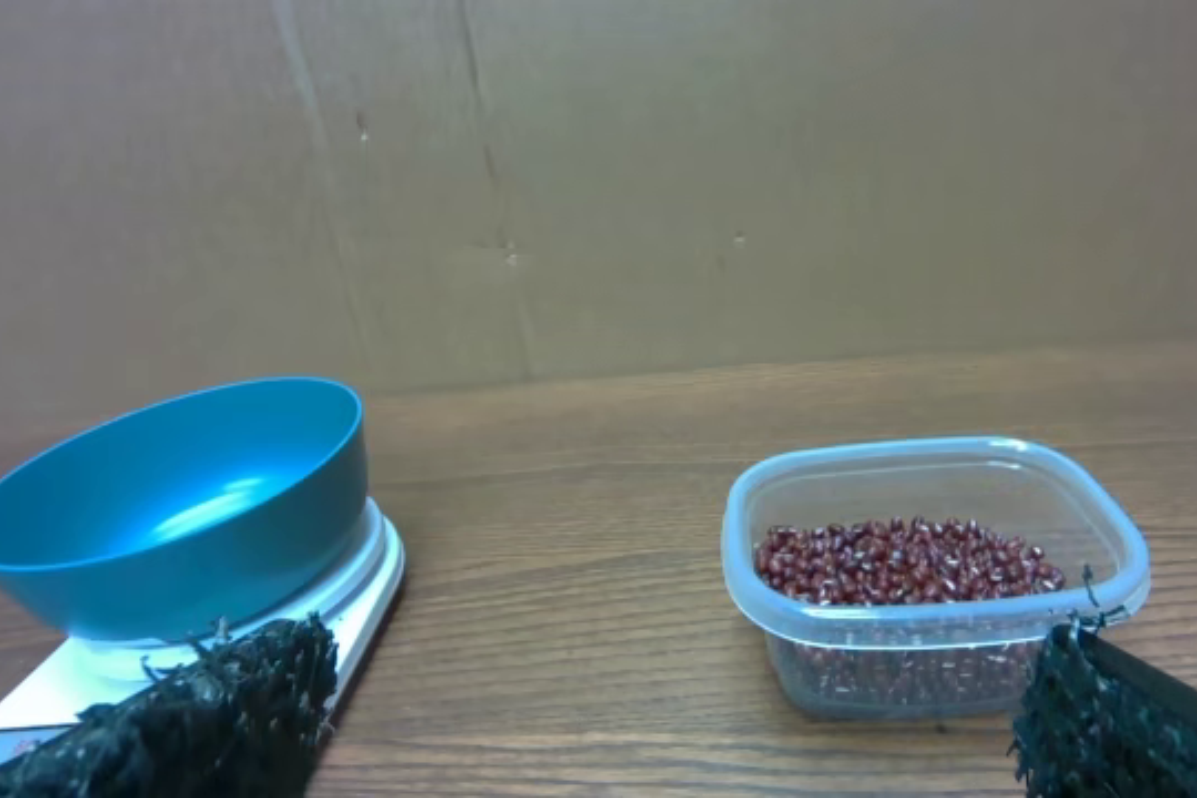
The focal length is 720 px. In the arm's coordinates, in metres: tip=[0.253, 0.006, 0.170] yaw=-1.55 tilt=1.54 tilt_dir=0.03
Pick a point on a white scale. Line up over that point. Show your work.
White scale: pixel (89, 674)
Spot straight below the gripper: below the image
Error right in the image: about -0.294 m
Error up in the image: about 0.165 m
Image right, in the arm's axes = (cos(yaw), sin(yaw)) = (cos(-1.55), sin(-1.55)) = (0.021, -1.000)
Image up, in the arm's axes = (-sin(yaw), cos(yaw)) = (1.000, 0.021)
Move = error right * image right + error up * image up = -0.294 * (0.021, -1.000) + 0.165 * (1.000, 0.021) = (0.159, 0.297) m
Target = tip + move = (0.253, 0.006) + (0.159, 0.297) = (0.412, 0.303) m
Distance to move = sqrt(0.159^2 + 0.297^2) = 0.337 m
Lined up already (within 0.02 m)? 0.337 >= 0.02, so no
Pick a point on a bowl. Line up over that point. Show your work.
Bowl: pixel (923, 661)
Spot straight below the gripper: below the image
Error right in the image: about 0.073 m
Error up in the image: about 0.124 m
Image right, in the arm's axes = (cos(yaw), sin(yaw)) = (cos(-1.55), sin(-1.55)) = (0.021, -1.000)
Image up, in the arm's axes = (-sin(yaw), cos(yaw)) = (1.000, 0.021)
Move = error right * image right + error up * image up = 0.073 * (0.021, -1.000) + 0.124 * (1.000, 0.021) = (0.126, -0.070) m
Target = tip + move = (0.253, 0.006) + (0.126, -0.070) = (0.379, -0.064) m
Distance to move = sqrt(0.126^2 + (-0.070)^2) = 0.144 m
Lined up already (within 0.02 m)? 0.144 >= 0.02, so no
